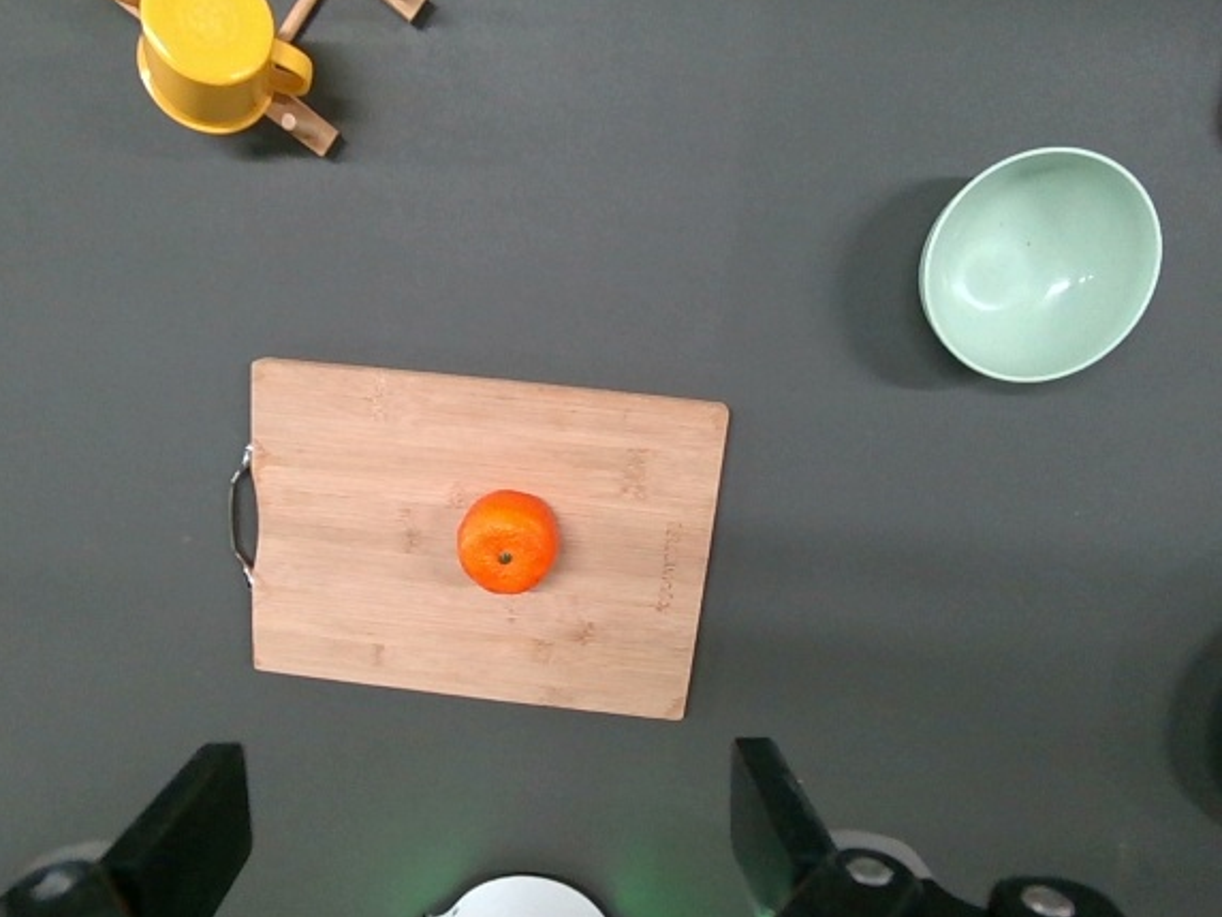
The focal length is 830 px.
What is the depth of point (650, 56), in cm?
52.0
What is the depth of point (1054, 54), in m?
0.503
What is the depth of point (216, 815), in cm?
13.7
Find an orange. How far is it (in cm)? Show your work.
Position in the image: (505, 544)
Edges: (509, 490), (509, 593)
Span in pixels = 593 - 490 = 103 px
Actual span ~ 6.8 cm
Distance from the camera = focal length * actual span / span in pixels = 830 * 6.8 / 103 = 54.8 cm
